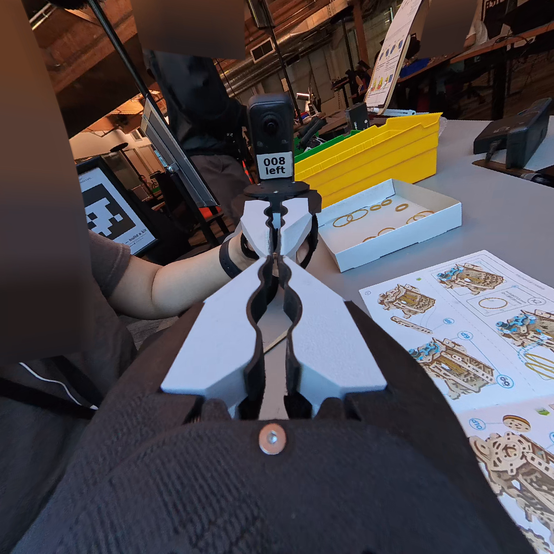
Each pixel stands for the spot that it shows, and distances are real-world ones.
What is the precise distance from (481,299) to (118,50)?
6.532 ft

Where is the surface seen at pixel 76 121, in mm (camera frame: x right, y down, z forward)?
(-3849, -2974, 4457)

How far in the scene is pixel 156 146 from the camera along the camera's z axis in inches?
30.41

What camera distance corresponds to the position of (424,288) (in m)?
0.252

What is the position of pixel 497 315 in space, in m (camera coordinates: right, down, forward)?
(0.185, 0.033, 0.195)

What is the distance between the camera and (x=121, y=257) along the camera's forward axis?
0.384 metres

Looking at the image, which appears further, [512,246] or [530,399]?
[512,246]

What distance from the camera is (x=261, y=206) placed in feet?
0.710

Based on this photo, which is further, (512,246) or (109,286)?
(109,286)

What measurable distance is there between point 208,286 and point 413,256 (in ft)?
1.000

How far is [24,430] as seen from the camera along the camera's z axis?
216 mm

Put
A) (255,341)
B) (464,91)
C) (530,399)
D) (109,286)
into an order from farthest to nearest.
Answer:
(464,91)
(109,286)
(530,399)
(255,341)

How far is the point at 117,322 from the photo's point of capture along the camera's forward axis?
354 mm

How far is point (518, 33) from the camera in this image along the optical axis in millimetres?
1587

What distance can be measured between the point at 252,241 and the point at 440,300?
0.647 feet

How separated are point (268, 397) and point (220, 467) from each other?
0.656 feet

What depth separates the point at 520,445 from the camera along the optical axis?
0.133 metres

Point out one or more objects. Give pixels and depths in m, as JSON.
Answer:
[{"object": "white tray", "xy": [449, 222], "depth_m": 0.303}, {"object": "thin wooden stick", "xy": [274, 342], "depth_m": 0.278}]
